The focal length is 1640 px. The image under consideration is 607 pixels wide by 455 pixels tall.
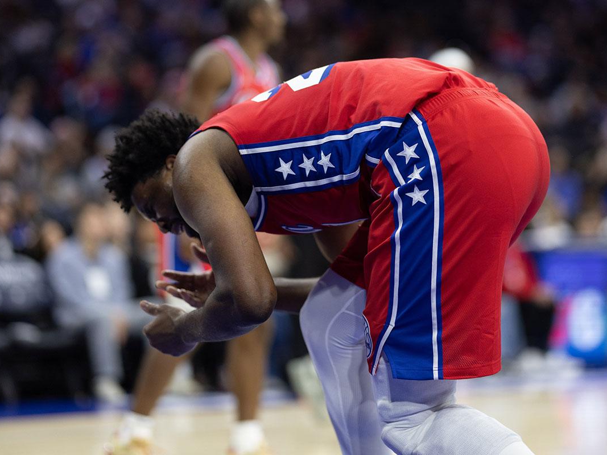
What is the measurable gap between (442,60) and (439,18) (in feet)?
57.6

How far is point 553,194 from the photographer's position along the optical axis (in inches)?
722

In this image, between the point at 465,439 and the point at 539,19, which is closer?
the point at 465,439

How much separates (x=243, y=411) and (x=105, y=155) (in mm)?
2653

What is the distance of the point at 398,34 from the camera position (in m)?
24.7

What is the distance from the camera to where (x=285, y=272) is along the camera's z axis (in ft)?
41.2

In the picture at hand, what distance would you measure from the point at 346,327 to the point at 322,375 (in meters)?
0.19

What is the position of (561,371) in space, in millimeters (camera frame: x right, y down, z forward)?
(2210, 1234, 14025)

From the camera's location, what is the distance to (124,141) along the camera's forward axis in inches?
173

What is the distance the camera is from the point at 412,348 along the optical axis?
3.65m

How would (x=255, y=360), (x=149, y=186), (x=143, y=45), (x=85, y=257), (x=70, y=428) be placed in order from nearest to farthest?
(x=149, y=186) < (x=255, y=360) < (x=70, y=428) < (x=85, y=257) < (x=143, y=45)

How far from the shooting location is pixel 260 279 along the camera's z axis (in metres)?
3.72

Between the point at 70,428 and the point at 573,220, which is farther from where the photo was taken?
the point at 573,220

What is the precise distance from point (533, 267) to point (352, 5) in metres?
13.4

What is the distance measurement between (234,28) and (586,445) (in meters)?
2.66

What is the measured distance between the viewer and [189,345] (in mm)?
4302

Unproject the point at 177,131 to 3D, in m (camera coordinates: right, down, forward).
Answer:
(-0.34, -0.26, 4.42)

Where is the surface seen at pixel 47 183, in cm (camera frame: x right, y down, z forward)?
(-244, -41, 1563)

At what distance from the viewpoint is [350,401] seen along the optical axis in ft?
14.9

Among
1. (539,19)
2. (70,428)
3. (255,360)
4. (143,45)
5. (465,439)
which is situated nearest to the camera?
(465,439)

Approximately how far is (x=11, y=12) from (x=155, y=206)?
16.5 meters

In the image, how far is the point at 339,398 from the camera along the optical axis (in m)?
4.55

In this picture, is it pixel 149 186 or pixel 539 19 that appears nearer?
pixel 149 186
